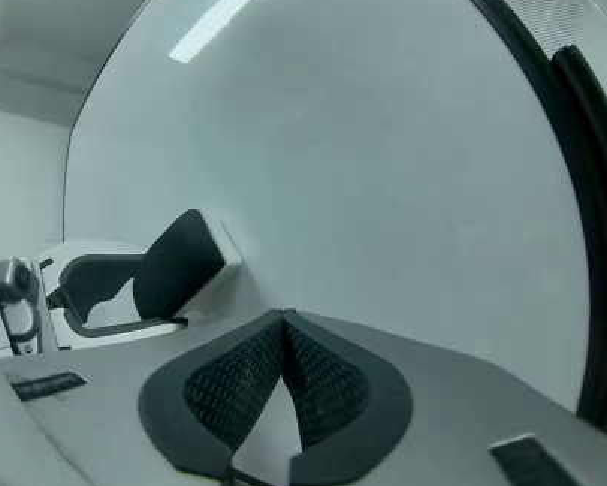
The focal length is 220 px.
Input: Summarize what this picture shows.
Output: A wide-angle view past a gripper's dark, textured fingers shows a large whitish board, with a black-and-white block held in another similar gripper at the left.
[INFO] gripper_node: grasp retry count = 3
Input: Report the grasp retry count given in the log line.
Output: 3 retries
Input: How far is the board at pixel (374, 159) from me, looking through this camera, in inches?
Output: 4.7 inches.
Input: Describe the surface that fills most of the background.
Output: It is a smooth, plain whitish surface with a dark edge, like a whiteboard.
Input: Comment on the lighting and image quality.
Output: Dim, cool-toned and slightly soft, with a bright light reflection
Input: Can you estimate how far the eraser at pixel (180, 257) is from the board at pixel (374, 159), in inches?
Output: 5.7 inches.
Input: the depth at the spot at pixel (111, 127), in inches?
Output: 11.9 inches.
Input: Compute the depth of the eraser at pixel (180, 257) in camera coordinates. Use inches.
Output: 5.9 inches.
